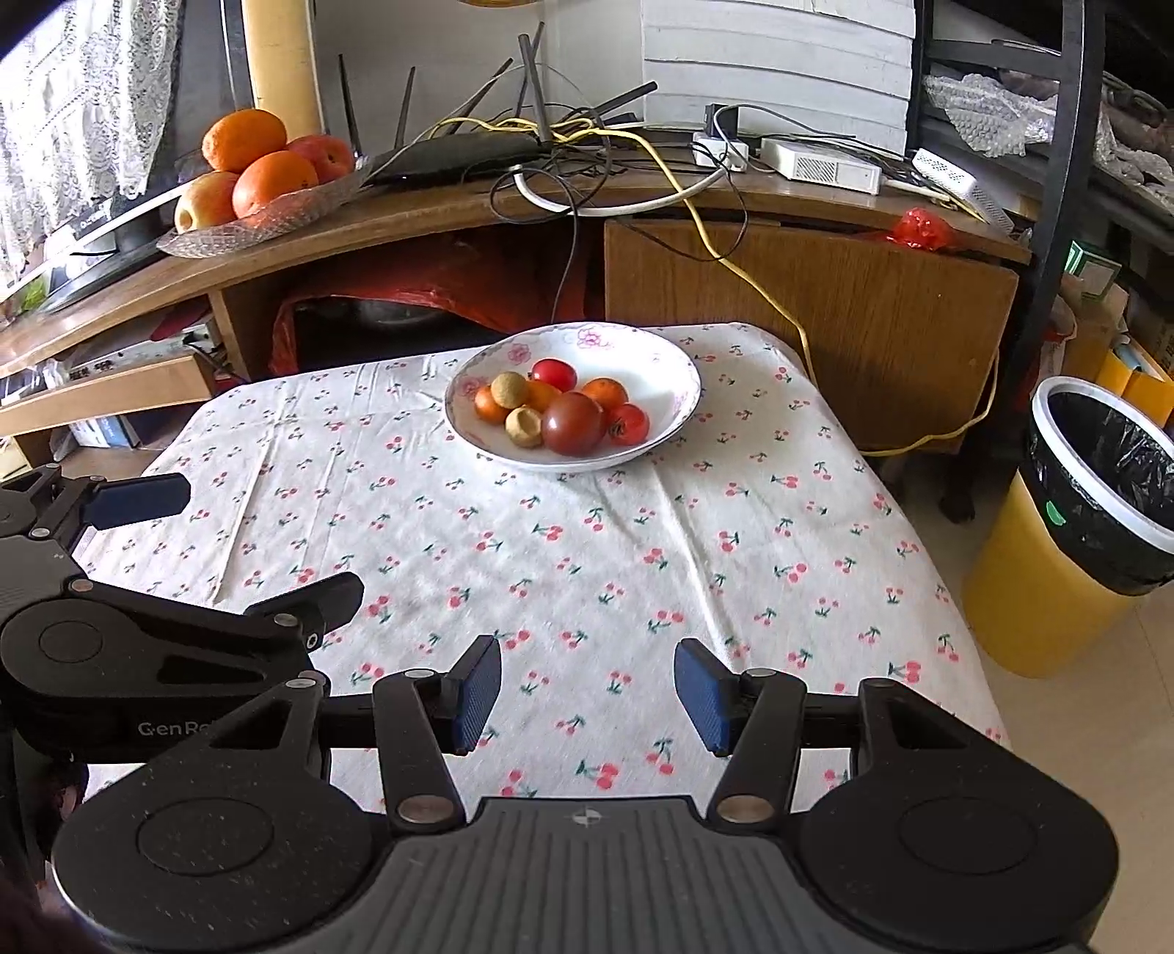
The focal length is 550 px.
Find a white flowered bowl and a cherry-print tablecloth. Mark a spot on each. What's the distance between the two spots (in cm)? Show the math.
White flowered bowl: at (661, 368), depth ≈ 39.8 cm
Cherry-print tablecloth: at (588, 551), depth ≈ 30.7 cm
Gap in the image plane ≈ 14.2 cm
Depth gap = 39.8 − 30.7 = 9.1 cm
Straight-line distance = √(gap in the image plane² + depth gap²) = √(14.2² + 9.1²) = 16.9 cm
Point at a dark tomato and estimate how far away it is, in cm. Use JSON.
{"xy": [573, 424], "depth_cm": 33.0}
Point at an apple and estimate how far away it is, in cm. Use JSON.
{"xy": [205, 202], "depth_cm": 34.5}
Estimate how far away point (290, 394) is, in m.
0.435
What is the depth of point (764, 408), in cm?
38.7
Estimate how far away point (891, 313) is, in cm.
43.8
